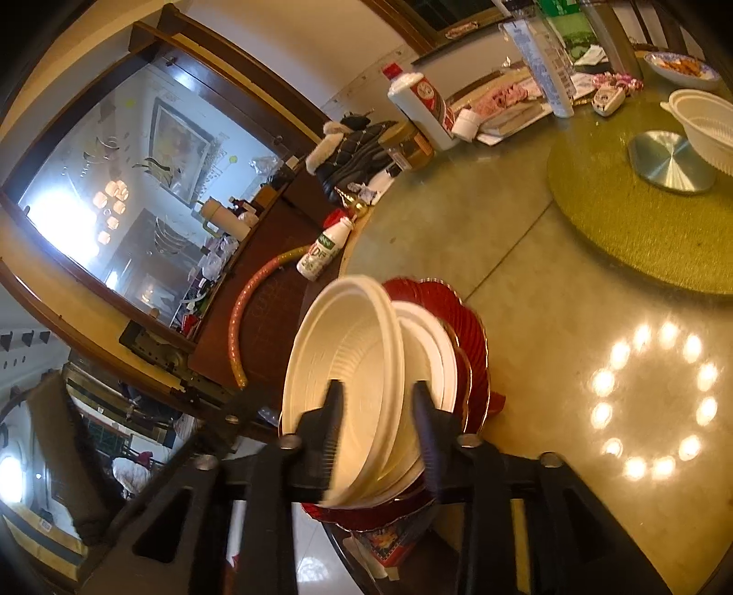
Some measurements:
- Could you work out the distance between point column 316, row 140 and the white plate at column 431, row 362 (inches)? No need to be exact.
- Around 67 in, point to point.
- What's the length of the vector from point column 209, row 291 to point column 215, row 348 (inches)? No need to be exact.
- That's roughly 10 in.
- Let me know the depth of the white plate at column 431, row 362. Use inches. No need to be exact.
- 6 in or so.
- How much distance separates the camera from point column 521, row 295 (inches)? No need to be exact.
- Around 9 in.
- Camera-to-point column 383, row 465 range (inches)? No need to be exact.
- Point column 383, row 465 sits about 4 in away.
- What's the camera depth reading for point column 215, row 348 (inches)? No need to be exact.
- I'd estimate 40 in.
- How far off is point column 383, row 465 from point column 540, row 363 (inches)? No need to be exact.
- Roughly 6 in in a straight line.
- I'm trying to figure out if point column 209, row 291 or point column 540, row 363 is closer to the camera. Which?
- Point column 540, row 363 is nearer the lens.
